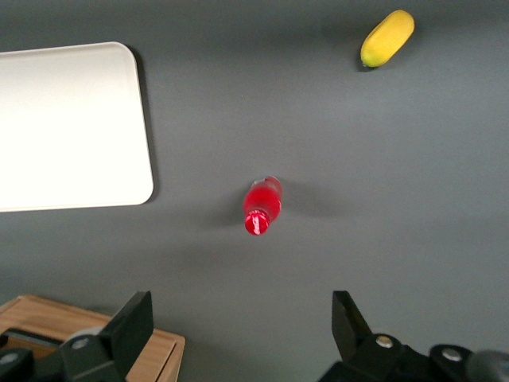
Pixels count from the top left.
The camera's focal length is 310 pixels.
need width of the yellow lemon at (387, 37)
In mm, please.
48 mm

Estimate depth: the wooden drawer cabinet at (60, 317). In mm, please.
560 mm

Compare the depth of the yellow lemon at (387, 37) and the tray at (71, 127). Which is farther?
the tray

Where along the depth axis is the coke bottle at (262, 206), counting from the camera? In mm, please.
375 mm

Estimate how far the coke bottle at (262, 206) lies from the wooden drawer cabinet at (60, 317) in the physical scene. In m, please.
0.467 m

